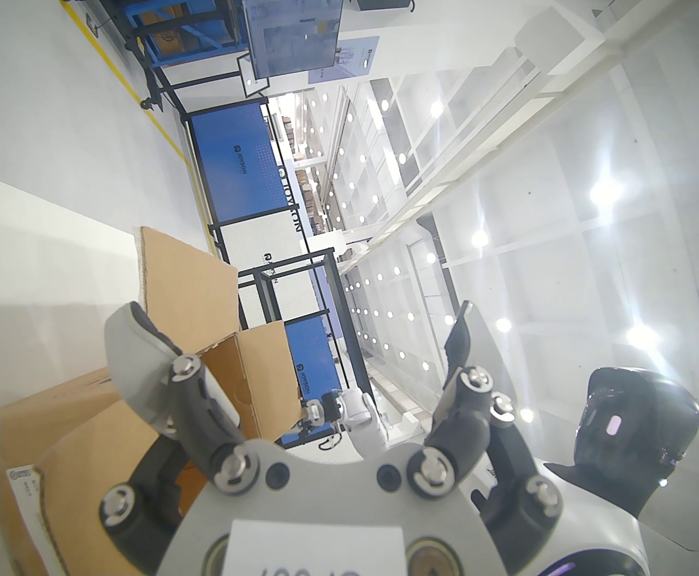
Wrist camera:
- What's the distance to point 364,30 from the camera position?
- Close to 2616 millimeters.
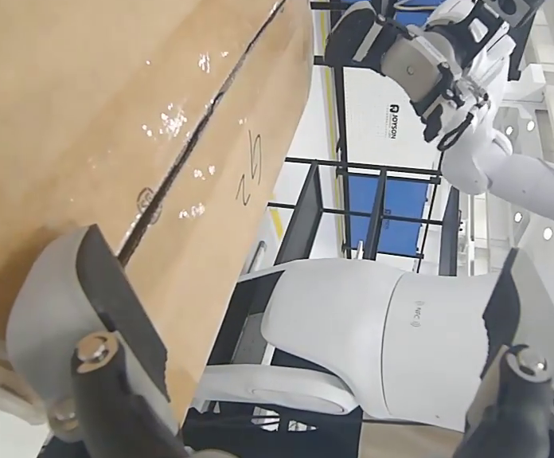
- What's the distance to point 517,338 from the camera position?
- Close to 84 millimeters.
